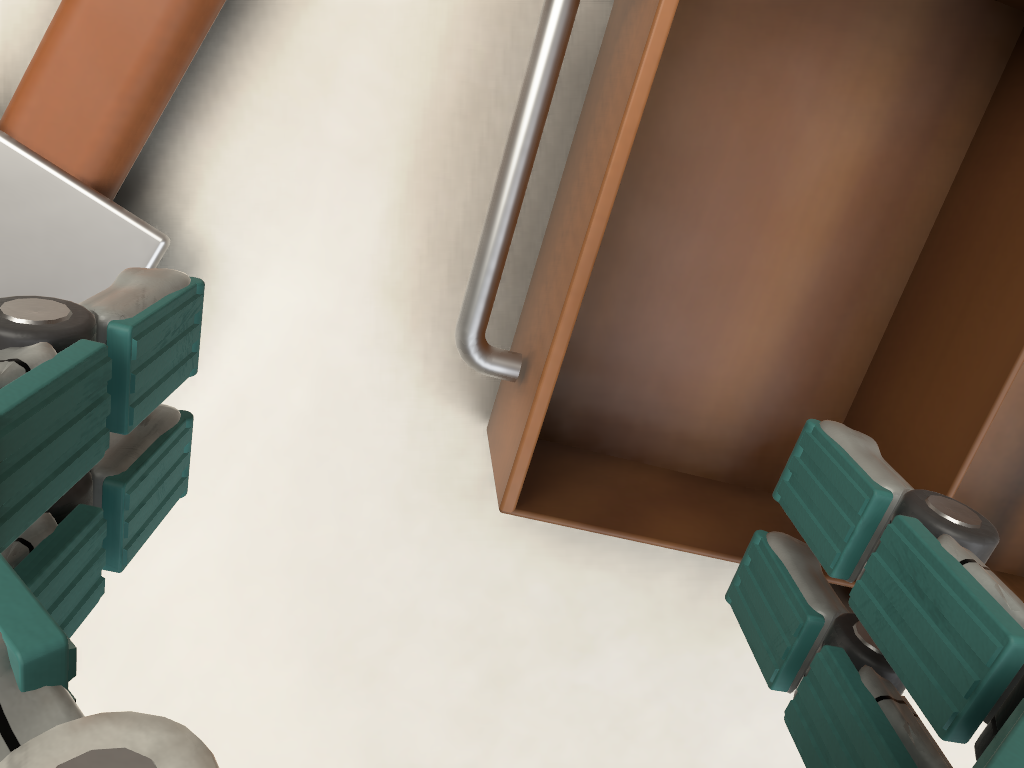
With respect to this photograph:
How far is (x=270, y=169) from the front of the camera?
8.01 inches

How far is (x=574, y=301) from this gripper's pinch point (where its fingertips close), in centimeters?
4.2

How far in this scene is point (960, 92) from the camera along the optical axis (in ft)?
0.688

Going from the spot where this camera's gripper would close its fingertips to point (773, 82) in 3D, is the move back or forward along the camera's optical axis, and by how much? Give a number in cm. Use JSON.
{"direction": "forward", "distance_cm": 5.6}

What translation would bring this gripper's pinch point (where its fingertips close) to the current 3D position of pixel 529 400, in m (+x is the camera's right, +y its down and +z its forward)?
(0.008, -0.011, 0.028)

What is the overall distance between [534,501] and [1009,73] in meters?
0.184

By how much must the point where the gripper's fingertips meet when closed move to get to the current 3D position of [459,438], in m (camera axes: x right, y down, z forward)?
(-0.013, 0.003, 0.087)

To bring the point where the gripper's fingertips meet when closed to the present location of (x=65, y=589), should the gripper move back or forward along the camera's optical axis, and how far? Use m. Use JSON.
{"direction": "back", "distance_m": 0.043}

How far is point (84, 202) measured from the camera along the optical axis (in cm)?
18.3

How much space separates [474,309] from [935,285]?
5.55 inches

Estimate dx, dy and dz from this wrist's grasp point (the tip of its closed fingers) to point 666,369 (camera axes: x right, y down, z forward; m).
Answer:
(0.053, -0.019, 0.081)

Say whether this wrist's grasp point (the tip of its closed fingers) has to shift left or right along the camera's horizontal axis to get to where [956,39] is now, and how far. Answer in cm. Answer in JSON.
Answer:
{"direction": "right", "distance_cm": 13.1}

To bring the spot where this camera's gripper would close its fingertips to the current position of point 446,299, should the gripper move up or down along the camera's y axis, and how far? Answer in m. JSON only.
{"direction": "up", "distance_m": 0.041}

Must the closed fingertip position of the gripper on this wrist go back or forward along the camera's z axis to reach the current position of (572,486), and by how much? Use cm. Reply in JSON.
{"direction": "forward", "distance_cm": 5.6}

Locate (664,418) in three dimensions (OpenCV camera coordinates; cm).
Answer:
(5.0, 1.1, 23.5)

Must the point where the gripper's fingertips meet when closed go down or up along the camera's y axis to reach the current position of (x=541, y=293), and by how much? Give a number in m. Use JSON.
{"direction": "up", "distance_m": 0.039}

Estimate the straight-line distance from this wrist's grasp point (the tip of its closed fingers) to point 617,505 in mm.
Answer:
65

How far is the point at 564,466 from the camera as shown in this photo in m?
0.217

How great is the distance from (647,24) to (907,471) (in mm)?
144

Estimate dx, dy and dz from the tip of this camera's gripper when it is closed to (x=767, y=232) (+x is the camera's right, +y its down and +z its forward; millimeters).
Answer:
(82, -61, 70)
